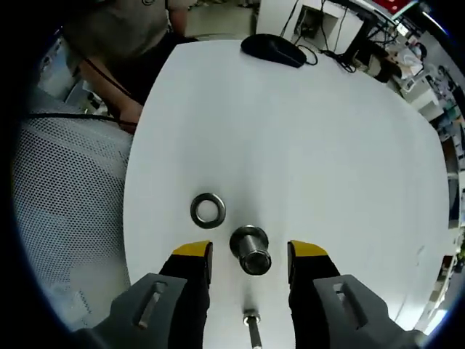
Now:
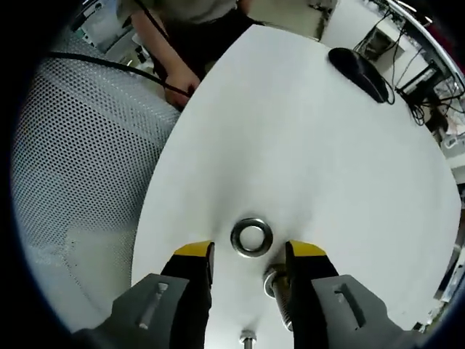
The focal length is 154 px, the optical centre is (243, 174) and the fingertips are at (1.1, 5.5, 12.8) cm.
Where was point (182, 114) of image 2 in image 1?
[135, 135]
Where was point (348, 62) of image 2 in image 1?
[261, 46]
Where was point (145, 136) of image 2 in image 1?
[113, 162]
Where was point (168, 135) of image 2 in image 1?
[128, 156]
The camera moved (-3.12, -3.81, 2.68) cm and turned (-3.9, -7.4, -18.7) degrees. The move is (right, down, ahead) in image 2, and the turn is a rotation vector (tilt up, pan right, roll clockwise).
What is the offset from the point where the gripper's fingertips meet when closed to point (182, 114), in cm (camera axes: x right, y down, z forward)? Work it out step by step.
In image 1: (135, 135)
Lens distortion: too large to triangulate
Estimated depth ≈ 14.8 cm
Right of the camera ≈ -6.6 cm
Down from the camera ≈ -6.5 cm
From the fingertips = (right, down, depth) − fingertips = (-6.6, -6.5, 14.8) − (1.1, 5.5, 12.8) = (-7.7, -12.0, 2.0) cm
Is that point where the fingertips would close? no
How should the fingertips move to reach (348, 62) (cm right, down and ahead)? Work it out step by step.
In image 1: (261, 46)
Lens distortion: too large to triangulate
Estimated depth ≈ 13.3 cm
Right of the camera ≈ 14.7 cm
Down from the camera ≈ -15.6 cm
From the fingertips = (right, down, depth) − fingertips = (14.7, -15.6, 13.3) − (1.1, 5.5, 12.8) = (13.6, -21.1, 0.5) cm
Is that point where the fingertips would close? no
